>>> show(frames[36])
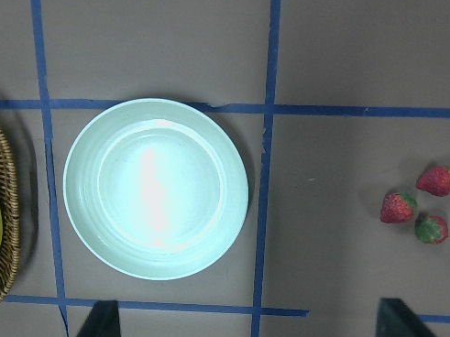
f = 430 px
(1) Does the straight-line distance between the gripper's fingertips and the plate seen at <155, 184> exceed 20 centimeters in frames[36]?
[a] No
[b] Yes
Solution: b
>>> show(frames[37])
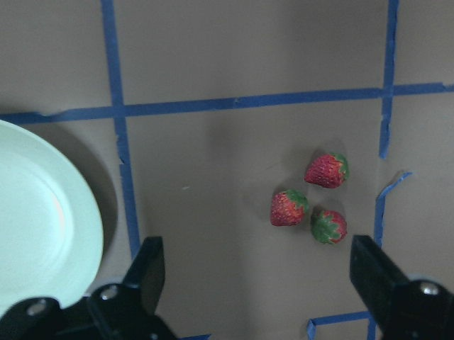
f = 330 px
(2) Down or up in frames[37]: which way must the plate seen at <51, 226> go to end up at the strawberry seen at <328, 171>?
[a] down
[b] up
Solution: b
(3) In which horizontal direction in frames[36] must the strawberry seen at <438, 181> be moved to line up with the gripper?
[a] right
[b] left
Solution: b
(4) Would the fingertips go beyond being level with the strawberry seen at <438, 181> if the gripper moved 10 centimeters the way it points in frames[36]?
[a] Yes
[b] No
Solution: b
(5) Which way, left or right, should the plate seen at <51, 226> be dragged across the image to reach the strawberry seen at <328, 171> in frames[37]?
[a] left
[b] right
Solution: b
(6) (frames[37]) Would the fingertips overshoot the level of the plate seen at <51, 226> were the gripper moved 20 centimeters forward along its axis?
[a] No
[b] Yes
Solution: b
